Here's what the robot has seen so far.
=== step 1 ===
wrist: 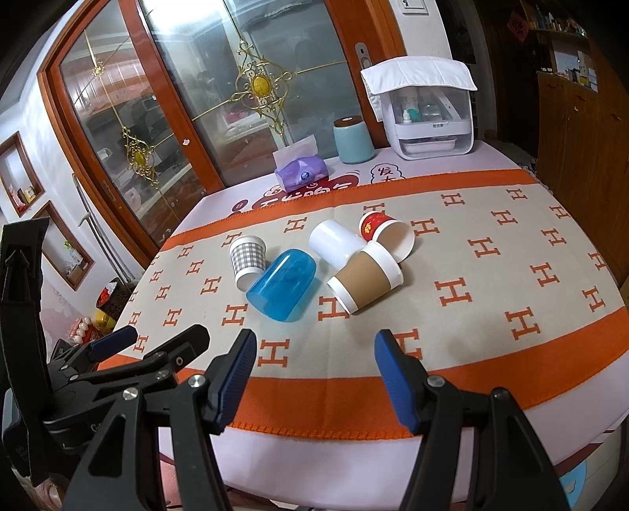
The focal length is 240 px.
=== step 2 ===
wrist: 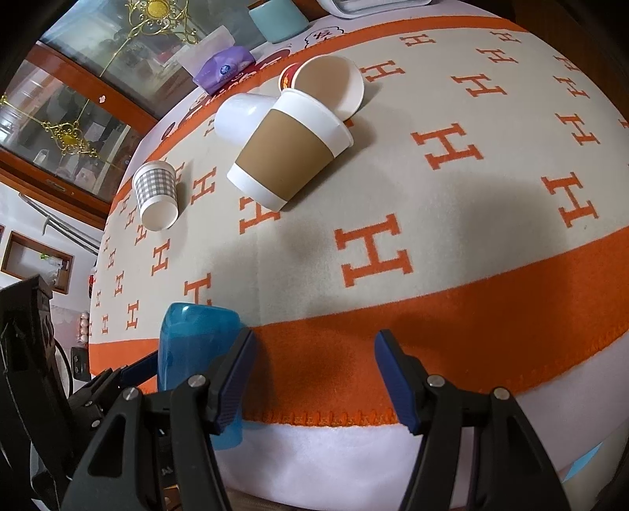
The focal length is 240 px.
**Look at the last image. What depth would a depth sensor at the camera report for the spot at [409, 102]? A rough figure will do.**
17cm.

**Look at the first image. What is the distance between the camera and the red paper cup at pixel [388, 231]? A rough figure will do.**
33cm.

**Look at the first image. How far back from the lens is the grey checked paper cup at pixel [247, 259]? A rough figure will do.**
39cm.

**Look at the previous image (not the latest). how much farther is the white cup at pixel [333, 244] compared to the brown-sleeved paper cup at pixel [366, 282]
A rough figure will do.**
7cm.

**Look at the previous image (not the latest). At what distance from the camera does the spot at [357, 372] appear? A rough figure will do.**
26cm.

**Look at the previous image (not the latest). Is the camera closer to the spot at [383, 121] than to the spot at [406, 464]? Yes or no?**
No.

